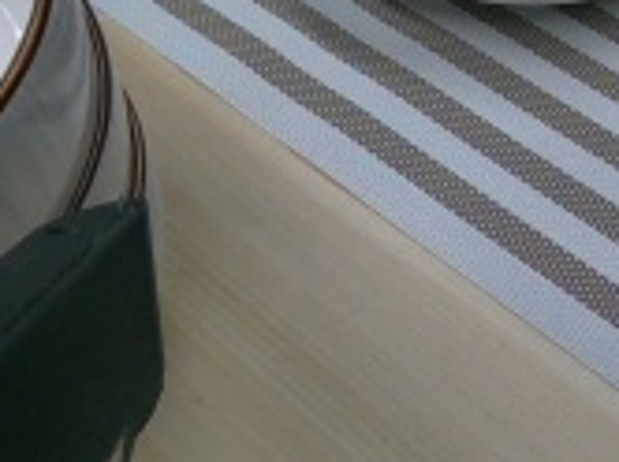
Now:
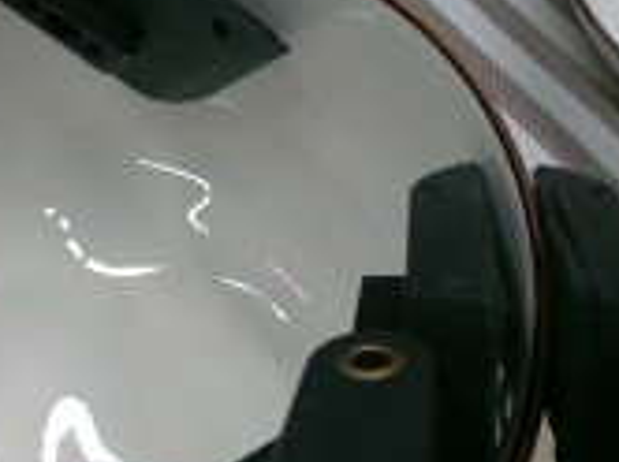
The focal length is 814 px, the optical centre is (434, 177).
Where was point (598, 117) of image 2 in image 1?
out of view
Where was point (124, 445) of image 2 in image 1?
out of view
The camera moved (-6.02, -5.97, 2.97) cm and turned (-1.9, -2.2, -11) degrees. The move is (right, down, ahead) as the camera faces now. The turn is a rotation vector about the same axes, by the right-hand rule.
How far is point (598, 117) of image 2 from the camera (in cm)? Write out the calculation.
Match in image 1: out of view, so can't triangulate
Depth by eye ≈ 26.0 cm
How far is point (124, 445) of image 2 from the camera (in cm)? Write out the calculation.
Match in image 1: out of view, so can't triangulate
Depth by eye ≈ 15.0 cm
